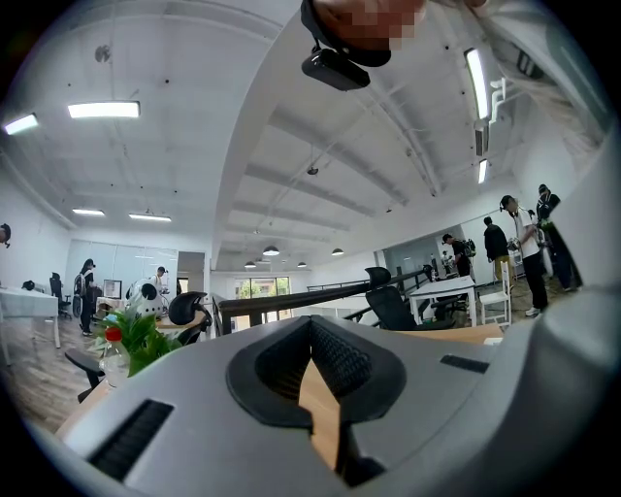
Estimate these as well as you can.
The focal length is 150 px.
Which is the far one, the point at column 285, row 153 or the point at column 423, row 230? The point at column 423, row 230 is further.
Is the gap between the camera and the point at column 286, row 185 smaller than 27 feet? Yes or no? Yes
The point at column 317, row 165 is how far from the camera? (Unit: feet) I'd estimate 10.1 feet.
